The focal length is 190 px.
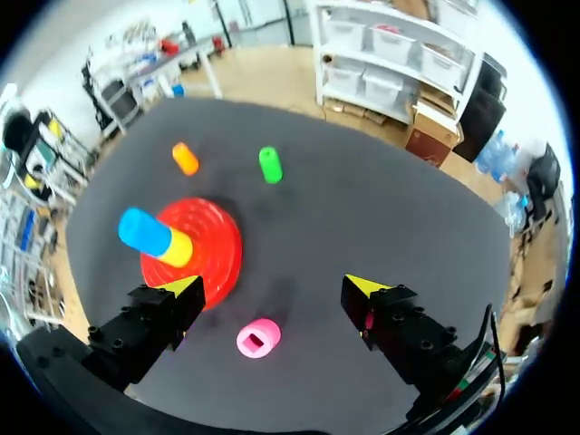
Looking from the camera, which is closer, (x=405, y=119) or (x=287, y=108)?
(x=405, y=119)

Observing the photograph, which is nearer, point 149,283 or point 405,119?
point 149,283

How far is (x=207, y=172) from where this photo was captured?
12.82 inches

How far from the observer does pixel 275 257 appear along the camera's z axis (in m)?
0.244

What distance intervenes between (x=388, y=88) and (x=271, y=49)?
8.308 feet

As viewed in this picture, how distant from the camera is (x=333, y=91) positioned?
135.7 cm

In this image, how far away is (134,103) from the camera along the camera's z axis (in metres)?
1.262

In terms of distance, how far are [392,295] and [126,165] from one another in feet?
1.977

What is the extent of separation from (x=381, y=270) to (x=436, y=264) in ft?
0.311

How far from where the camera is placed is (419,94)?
93.6 centimetres

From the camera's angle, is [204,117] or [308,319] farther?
[204,117]

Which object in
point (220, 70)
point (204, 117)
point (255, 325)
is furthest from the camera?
point (220, 70)

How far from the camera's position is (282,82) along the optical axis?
177.2 centimetres

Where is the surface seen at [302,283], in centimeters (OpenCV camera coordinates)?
(2.8, 8.9, 22.5)

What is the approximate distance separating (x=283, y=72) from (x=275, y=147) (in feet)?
7.376

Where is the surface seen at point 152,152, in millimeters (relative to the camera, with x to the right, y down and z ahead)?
(-319, -149, 391)

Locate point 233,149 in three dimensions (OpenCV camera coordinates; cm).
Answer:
(-8.6, -11.6, 34.0)

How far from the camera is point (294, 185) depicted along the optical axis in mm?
287

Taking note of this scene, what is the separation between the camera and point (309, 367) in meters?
0.176

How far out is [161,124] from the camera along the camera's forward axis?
0.445 metres

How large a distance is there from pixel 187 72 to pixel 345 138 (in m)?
3.815

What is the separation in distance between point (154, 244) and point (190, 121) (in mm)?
371

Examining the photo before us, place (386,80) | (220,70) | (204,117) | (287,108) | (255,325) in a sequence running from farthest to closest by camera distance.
(220,70) → (287,108) → (386,80) → (204,117) → (255,325)
